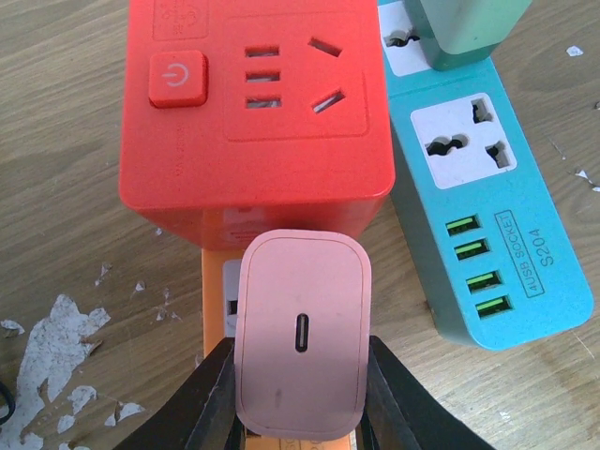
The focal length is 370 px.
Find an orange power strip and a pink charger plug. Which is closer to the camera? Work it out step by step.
Orange power strip: at (214, 286), depth: about 12.5 cm
Pink charger plug: at (302, 333), depth: about 7.6 cm
Depths: 7.6 < 12.5
Answer: pink charger plug
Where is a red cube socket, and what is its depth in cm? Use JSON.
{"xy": [253, 112], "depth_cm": 7.8}
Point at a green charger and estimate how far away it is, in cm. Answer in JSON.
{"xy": [469, 28], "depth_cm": 12.3}
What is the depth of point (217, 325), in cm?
12.3
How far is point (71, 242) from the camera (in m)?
0.17
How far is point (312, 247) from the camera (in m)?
0.08
